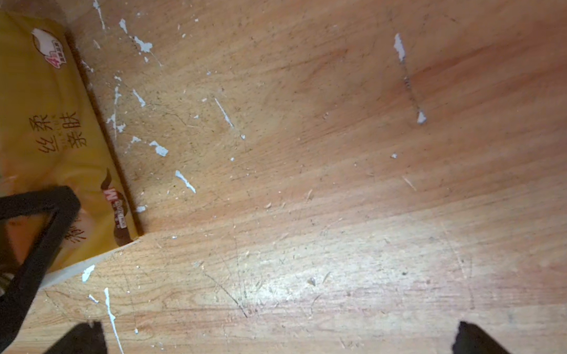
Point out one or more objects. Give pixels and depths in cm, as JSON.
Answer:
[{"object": "wooden floor", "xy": [444, 111], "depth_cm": 16.6}]

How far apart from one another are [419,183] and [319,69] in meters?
0.075

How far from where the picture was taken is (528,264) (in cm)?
16.3

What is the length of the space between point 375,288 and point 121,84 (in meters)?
0.204

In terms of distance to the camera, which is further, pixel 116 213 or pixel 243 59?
pixel 116 213

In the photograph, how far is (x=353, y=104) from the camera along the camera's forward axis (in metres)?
0.182

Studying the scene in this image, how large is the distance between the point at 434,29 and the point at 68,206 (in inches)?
8.52

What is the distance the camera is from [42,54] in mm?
228

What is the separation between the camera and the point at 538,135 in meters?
0.153

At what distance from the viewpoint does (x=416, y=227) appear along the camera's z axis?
0.589 feet

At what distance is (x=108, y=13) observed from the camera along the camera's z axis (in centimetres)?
23.6

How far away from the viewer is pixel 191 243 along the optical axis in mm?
237

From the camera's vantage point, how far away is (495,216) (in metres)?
0.165

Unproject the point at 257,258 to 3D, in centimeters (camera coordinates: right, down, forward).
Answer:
(-1.6, 4.5, 21.9)

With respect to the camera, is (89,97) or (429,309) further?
(89,97)

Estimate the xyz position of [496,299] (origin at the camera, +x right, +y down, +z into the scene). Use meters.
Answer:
(0.100, 0.053, 0.171)

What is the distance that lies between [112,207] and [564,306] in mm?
253

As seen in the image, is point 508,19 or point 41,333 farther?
point 41,333
